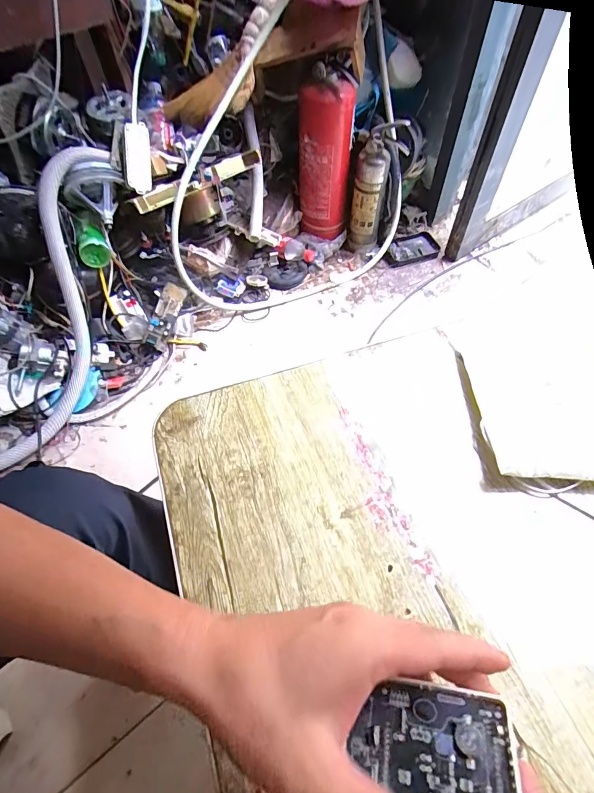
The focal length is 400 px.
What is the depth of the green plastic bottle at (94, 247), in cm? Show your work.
Endpoints: (94, 226), (94, 269)
Real span ≈ 10.4 cm
Span in pixels = 269 - 226 = 43 px
Depth = focal length · real span / span in pixels = 400 · 10.4 / 43 = 96.7 cm
